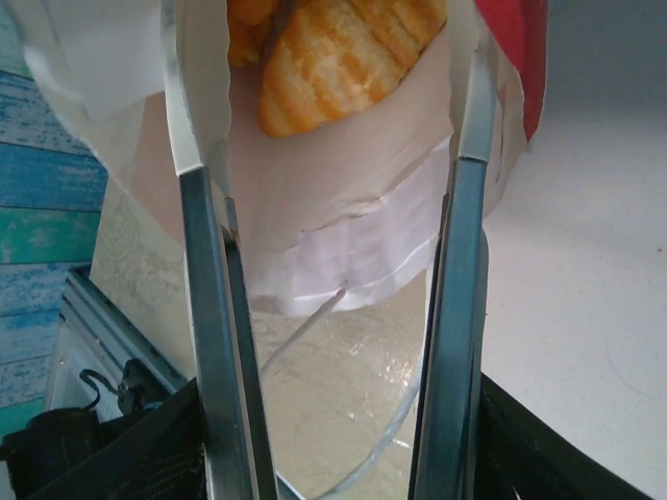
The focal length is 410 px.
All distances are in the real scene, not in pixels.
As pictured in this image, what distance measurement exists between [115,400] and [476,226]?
0.568m

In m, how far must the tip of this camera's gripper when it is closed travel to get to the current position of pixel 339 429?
0.237

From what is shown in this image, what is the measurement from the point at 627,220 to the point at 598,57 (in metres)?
0.085

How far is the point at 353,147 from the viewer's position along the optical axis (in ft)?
0.828

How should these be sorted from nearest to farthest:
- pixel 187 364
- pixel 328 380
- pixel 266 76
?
pixel 266 76, pixel 328 380, pixel 187 364

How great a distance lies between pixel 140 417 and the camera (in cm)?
41.1

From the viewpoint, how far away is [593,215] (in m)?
0.209

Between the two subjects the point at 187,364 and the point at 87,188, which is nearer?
the point at 187,364

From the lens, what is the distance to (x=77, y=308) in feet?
1.919

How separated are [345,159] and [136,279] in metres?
0.352

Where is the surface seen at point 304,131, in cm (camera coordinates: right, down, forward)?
(-1.8, -7.3, 25.8)

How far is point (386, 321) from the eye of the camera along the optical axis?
0.285 meters

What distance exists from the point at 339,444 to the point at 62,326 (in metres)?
0.522

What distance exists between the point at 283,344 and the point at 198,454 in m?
0.264

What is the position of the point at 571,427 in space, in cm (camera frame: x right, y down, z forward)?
(12.6, 9.5, 21.4)

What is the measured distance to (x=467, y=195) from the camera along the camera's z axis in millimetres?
82

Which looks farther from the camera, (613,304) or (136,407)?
(136,407)

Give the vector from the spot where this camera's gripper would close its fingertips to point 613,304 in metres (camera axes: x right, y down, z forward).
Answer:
(0.139, -0.004, 0.108)

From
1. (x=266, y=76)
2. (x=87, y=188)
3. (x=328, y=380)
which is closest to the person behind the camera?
(x=266, y=76)

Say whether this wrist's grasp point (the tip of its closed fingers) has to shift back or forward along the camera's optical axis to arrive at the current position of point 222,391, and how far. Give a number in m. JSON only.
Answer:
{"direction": "back", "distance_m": 0.020}

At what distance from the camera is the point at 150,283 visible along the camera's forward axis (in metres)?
0.468

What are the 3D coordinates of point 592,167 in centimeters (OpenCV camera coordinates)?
(13.4, -4.2, 20.9)

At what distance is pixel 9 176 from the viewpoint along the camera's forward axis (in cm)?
50.4

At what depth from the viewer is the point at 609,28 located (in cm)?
20.5

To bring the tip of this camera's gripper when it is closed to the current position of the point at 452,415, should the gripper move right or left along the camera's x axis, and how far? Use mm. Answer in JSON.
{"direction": "right", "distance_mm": 20}

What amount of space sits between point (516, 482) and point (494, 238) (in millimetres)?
191

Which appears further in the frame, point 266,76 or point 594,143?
point 266,76
